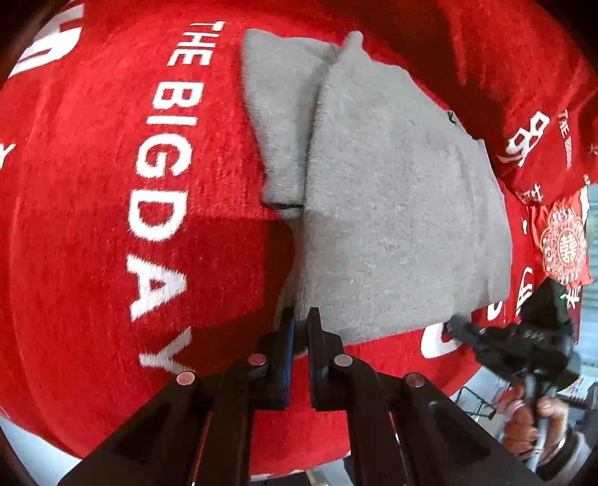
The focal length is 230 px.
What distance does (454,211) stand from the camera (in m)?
0.207

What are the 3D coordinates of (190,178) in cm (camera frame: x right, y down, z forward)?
(-6.6, -4.5, 12.1)

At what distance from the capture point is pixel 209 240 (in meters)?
0.124

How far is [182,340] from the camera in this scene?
0.114m

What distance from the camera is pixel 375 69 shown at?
0.652 ft

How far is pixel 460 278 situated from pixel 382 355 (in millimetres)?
120

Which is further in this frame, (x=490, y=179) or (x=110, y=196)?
(x=490, y=179)

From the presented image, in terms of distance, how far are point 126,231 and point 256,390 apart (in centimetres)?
11.1

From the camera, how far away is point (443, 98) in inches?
10.45

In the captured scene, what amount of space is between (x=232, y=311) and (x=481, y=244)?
0.283 m

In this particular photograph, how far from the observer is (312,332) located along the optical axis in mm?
101

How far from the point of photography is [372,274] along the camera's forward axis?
0.530ft

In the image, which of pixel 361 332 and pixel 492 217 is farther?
pixel 492 217

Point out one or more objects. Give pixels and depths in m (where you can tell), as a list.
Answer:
- red cloth (112, 262): 0.100 m
- grey garment (392, 194): 0.174 m
- red patterned hanging (563, 243)

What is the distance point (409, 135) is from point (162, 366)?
285 mm

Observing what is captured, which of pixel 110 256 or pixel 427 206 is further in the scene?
pixel 427 206

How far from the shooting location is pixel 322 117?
146 mm

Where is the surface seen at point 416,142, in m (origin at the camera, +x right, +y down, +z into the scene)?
(0.122, -0.118, 0.200)
